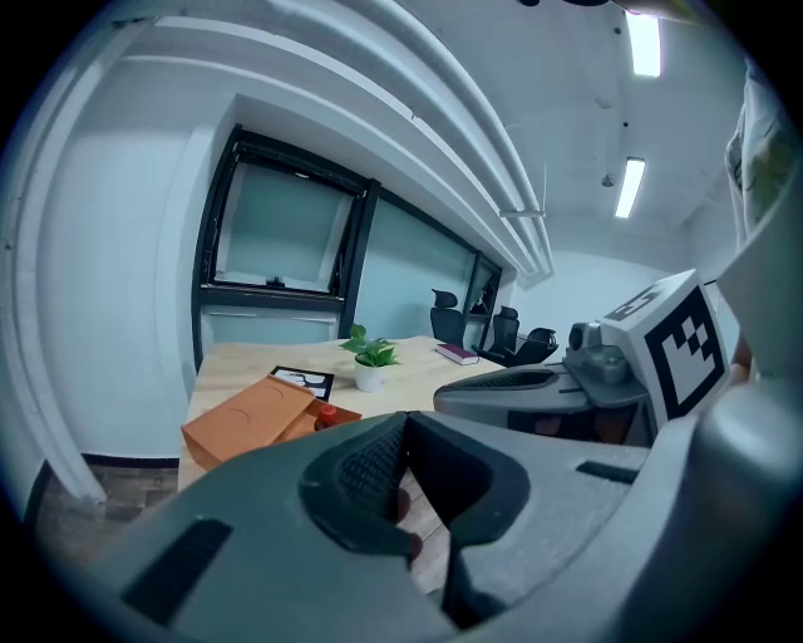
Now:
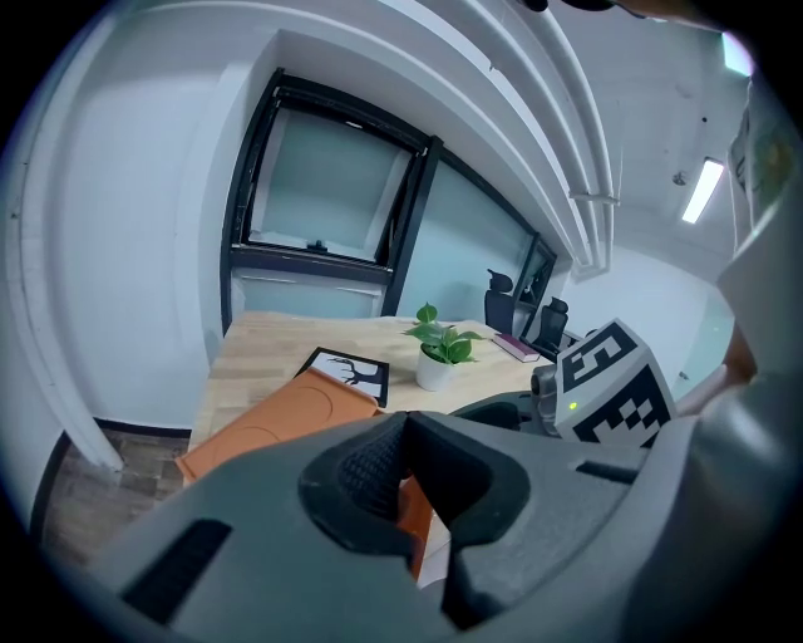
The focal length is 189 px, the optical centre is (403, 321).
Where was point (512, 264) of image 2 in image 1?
[458, 281]
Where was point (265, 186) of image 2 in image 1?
[227, 232]
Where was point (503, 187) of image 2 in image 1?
[439, 216]
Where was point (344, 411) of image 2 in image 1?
[291, 399]
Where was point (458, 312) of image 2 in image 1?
[410, 329]
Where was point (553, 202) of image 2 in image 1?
[488, 222]
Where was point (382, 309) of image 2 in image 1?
[337, 334]
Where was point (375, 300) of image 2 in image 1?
[331, 327]
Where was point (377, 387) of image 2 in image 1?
[322, 391]
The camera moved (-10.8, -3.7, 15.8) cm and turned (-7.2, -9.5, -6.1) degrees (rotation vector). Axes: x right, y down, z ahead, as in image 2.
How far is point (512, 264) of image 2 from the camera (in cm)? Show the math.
Match in image 1: (458, 281)
Lens distortion: too large to triangulate
Depth ≈ 192.4 cm
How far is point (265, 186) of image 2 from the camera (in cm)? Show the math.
Match in image 1: (227, 232)
Lens distortion: too large to triangulate
Depth ≈ 72.7 cm
